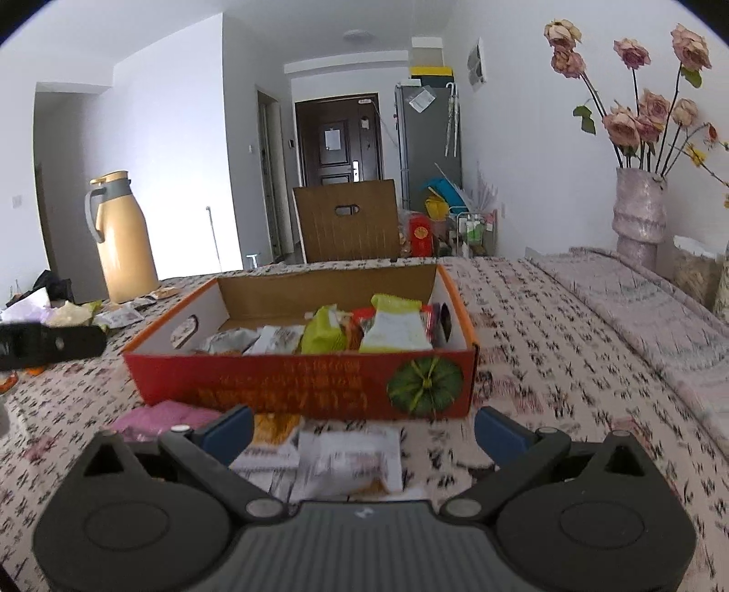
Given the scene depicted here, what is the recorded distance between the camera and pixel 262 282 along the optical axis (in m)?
0.468

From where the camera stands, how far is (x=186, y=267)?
283.9 cm

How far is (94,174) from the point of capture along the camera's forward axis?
2401 mm

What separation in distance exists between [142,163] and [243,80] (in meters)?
1.246

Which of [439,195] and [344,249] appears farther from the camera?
[439,195]

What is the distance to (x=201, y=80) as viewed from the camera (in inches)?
81.66

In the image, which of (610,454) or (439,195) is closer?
(610,454)

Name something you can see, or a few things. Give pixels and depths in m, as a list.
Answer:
- box (300, 386): 0.262 m
- white-and-green bag (396, 328): 0.270 m

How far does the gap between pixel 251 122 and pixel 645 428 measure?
12.010 ft

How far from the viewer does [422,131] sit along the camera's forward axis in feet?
8.694

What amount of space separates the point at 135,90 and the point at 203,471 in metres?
3.727

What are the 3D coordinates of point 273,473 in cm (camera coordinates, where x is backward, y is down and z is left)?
(-20.9, 9.8, 6.2)

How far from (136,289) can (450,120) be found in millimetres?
2916

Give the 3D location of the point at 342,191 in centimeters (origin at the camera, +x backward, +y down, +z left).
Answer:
(-122.6, -52.5, 8.7)

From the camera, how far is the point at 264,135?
10.793ft

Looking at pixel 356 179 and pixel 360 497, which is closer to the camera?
pixel 360 497

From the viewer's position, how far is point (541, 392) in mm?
288

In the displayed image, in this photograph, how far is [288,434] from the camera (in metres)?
0.249
